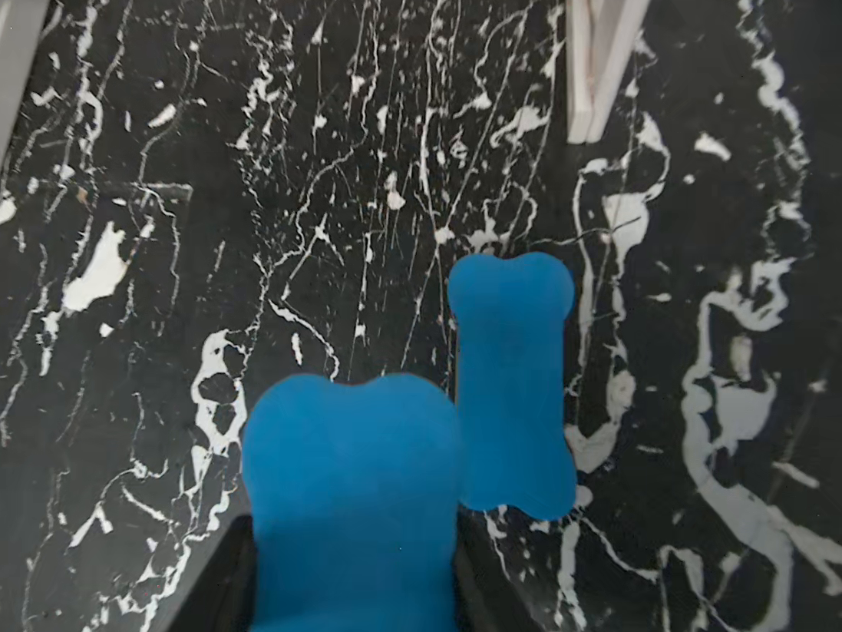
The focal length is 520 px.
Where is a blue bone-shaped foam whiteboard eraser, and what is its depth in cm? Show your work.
Location: (512, 299)
Endpoints: (457, 387), (561, 386)
Apparent size = √((561 − 457)² + (387 − 386)²) = 104 px
True size ≈ 3.1 cm
Depth = focal length × true size ÷ apparent size = 520 × 3.1 ÷ 104 = 15.5 cm
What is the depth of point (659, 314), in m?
0.164
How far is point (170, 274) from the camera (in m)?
0.222
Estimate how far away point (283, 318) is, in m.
0.201
